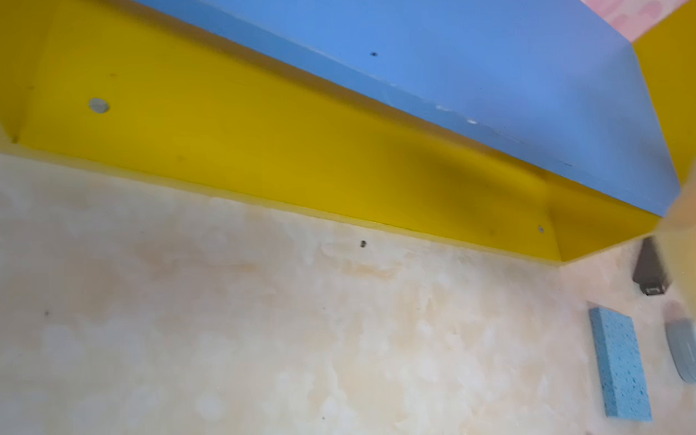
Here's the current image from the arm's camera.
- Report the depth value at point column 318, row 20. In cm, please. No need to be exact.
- About 18 centimetres.
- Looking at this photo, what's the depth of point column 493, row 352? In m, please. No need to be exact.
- About 0.34 metres.
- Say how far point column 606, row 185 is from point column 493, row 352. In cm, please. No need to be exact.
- About 17 centimetres.
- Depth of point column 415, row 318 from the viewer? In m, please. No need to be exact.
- About 0.31 metres.
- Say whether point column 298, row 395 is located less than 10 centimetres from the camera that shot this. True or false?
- False.
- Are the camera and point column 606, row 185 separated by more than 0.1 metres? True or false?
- True.
